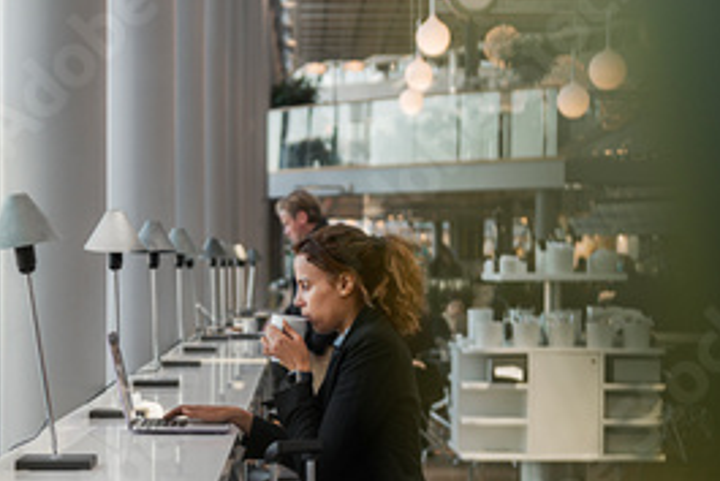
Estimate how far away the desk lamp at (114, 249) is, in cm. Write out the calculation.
Endpoints: (114, 209), (119, 338)
Actual size ≈ 30.5 cm
Size in the image = √((119 - 114)² + (338 - 209)²) = 129 px
Focal length ≈ 1630 px
Distance = focal length × actual size / size in the image = 1630 × 30.5 / 129 = 385.4 cm
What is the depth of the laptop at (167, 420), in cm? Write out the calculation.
Endpoints: (107, 335), (226, 432)
Actual size ≈ 35.0 cm
Size in the image = √((226 - 107)² + (432 - 335)²) = 154 px
Distance = focal length × actual size / size in the image = 1630 × 35.0 / 154 = 370.5 cm
